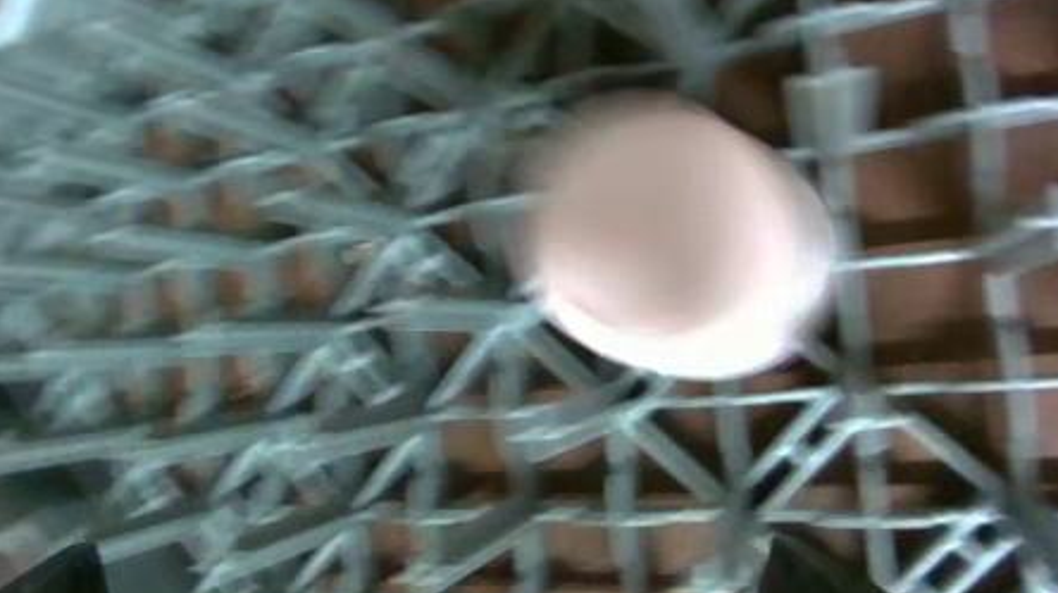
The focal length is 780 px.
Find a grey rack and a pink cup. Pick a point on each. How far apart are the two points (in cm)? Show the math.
Grey rack: pixel (282, 353), depth ≈ 33.3 cm
Pink cup: pixel (675, 234), depth ≈ 16.6 cm
Difference across the image ≈ 12.3 cm
Depth difference = 33.3 - 16.6 = 16.7 cm
Total distance = sqrt(difference across the image^2 + depth difference^2) = sqrt(12.3^2 + 16.7^2) = 20.7 cm
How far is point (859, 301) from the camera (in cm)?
23.0
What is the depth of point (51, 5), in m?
0.322
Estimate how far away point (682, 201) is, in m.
0.166
